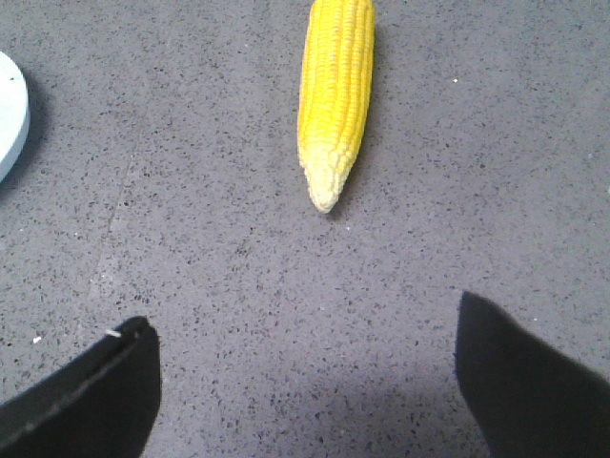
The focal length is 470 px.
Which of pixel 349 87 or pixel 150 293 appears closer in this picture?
pixel 150 293

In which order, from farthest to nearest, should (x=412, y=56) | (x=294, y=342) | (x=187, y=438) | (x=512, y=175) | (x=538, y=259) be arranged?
(x=412, y=56)
(x=512, y=175)
(x=538, y=259)
(x=294, y=342)
(x=187, y=438)

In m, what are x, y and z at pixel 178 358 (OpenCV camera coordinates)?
(-0.066, 0.075, 0.252)

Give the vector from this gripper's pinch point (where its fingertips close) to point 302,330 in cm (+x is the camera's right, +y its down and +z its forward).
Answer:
(-0.3, 3.0, 14.3)

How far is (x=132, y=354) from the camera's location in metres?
0.099

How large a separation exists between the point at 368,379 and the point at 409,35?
10.90 inches

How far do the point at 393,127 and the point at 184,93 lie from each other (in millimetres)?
157

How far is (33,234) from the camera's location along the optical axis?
0.292 meters

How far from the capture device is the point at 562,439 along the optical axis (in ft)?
0.246

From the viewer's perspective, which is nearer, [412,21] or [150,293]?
[150,293]

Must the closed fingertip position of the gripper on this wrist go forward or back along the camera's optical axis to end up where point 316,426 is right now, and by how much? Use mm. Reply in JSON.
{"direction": "forward", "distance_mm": 118}

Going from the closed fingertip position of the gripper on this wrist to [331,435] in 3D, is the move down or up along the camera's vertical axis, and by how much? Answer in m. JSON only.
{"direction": "down", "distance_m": 0.075}

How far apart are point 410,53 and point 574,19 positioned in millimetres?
147

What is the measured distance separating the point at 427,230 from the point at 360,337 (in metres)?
0.081

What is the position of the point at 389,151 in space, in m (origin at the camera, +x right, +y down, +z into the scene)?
(0.060, -0.046, 0.324)

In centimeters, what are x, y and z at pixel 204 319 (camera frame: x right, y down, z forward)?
(-5.5, 5.7, 26.3)

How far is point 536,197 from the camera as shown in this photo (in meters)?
0.303

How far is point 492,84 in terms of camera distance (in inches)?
14.00

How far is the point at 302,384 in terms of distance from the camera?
245 millimetres

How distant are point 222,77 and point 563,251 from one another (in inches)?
10.42

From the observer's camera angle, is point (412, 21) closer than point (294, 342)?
No

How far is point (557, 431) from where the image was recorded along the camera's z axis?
77mm

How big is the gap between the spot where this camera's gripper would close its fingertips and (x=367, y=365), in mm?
144

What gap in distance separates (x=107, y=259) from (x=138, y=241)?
0.020 metres

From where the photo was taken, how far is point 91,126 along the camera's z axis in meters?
0.337

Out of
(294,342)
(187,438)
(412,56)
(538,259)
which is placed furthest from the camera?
(412,56)

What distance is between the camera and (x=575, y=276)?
0.275m
